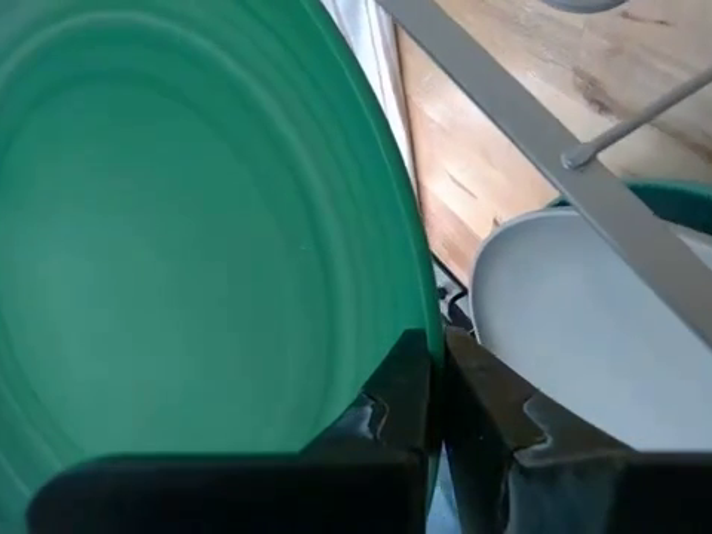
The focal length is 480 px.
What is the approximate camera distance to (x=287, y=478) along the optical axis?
0.03m

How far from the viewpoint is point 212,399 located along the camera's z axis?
0.15m

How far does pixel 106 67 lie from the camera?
13.6cm

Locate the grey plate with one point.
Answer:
(631, 341)

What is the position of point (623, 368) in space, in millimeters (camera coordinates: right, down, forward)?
(155, 59, 265)

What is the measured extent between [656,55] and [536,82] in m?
0.08

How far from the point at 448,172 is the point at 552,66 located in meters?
0.19

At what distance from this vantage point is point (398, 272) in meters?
0.11

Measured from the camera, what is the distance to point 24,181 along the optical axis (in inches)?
6.12

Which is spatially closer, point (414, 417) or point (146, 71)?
point (414, 417)

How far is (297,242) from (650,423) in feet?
0.82

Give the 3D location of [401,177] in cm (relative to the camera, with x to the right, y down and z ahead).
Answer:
(0.9, -1.8, 9.6)

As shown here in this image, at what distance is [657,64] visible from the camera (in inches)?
8.26

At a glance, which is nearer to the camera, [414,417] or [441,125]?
[414,417]

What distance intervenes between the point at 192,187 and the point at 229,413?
6.7cm

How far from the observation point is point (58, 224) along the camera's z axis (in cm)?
15.6

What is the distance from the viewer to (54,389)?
16.6cm

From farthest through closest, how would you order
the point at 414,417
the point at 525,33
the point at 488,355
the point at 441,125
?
1. the point at 441,125
2. the point at 525,33
3. the point at 488,355
4. the point at 414,417
